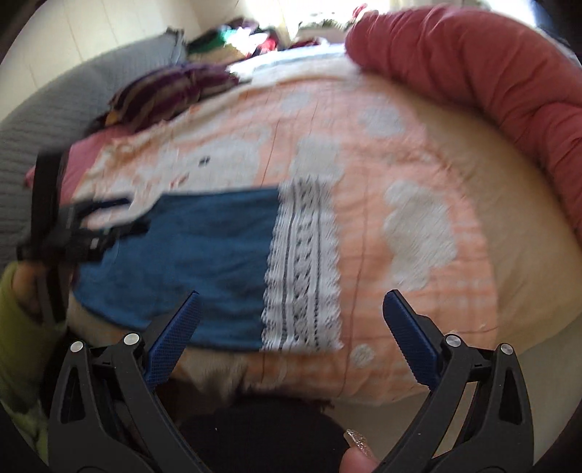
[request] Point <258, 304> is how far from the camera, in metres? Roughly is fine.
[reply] From the viewpoint of this photo, point <258, 304> is 0.20 m away.
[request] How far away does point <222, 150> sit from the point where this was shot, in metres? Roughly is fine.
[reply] Point <222, 150> appears at a camera distance of 0.45 m.
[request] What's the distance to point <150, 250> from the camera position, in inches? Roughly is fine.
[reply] From the viewpoint of this photo, point <150, 250> is 11 in away.
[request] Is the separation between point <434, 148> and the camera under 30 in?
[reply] yes
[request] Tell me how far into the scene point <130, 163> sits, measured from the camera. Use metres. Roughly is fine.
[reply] The estimated depth of point <130, 163> from the camera is 0.59 m.
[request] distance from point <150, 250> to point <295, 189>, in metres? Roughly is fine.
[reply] The distance of point <150, 250> from point <295, 189> is about 0.23 m.
